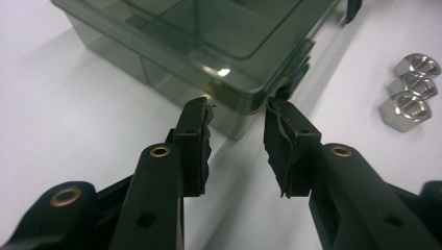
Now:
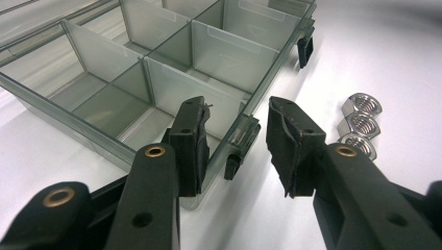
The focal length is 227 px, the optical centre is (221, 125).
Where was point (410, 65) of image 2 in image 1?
out of view
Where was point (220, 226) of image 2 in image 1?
[262, 159]
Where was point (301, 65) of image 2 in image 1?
[348, 19]
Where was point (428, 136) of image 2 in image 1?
out of view
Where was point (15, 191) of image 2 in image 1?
[77, 112]
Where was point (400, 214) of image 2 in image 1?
on the gripper
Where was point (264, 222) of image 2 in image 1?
hidden
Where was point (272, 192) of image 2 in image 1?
hidden
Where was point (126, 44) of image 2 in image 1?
out of view
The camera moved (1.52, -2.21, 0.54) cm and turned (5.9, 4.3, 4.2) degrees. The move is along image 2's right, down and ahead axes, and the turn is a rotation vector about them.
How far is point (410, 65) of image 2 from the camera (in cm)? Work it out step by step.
Match in image 1: out of view, so can't triangulate
Depth by eye ≈ 21.9 cm
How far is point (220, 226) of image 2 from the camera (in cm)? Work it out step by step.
Match in image 1: (262, 159)
Lens distortion: small
Without the rotation = (262, 159) rotated by (-5.9, -4.3, -4.2) degrees = (249, 180)
Parallax in y = 180 - 226 = -46 px
Pixels from centre = 180 - 125 = 55 px
Depth = (focal length × move down - pixels from centre × move ahead) / parallax = (227 × (-2.21) - 55 × 0.54) / (-46) = (-501.67 - 29.7) / (-46) = -531.37 / (-46) = 11.6 cm
